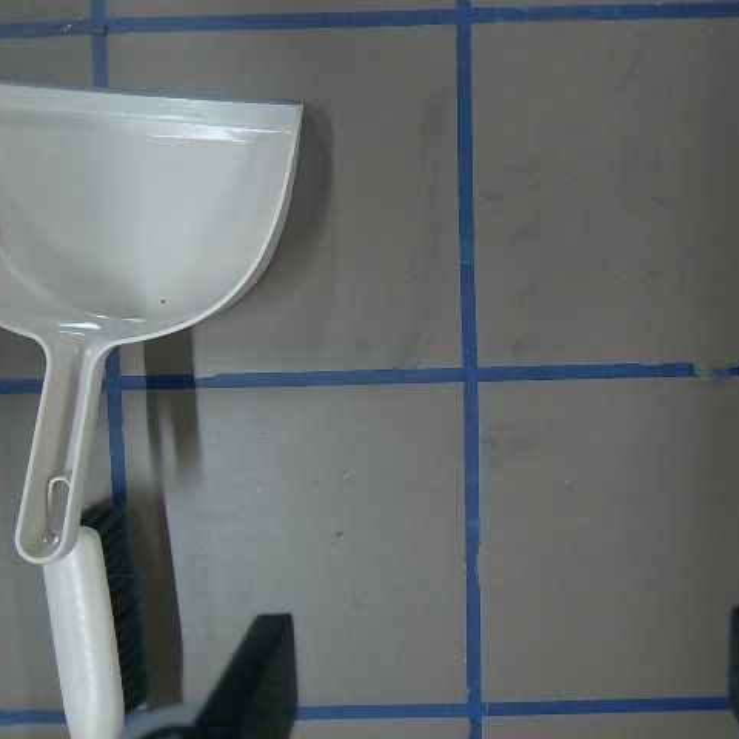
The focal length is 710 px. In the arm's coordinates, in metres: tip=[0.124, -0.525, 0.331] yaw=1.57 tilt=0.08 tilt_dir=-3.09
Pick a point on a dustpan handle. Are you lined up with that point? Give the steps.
Dustpan handle: pixel (48, 522)
Where the gripper would land: (479, 448)
Gap right in the picture ≈ -0.250 m
Gap up in the picture ≈ -0.030 m
Picture right, in the arm's axes = (cos(yaw), sin(yaw)) = (cos(1.57), sin(1.57)) = (0.001, 1.000)
Picture up, in the arm's axes = (-sin(yaw), cos(yaw)) = (-1.000, 0.001)
Move = gap right × picture right + gap up × picture up = -0.250 × (0.001, 1.000) + (-0.030) × (-1.000, 0.001) = (0.030, -0.250) m
Target = tip + move = (0.124, -0.525) + (0.030, -0.250) = (0.154, -0.775) m
Length of the move = √(0.030² + (-0.250)²) = 0.252 m
Lined up (within 0.02 m)? 0.252 ≥ 0.02, so no
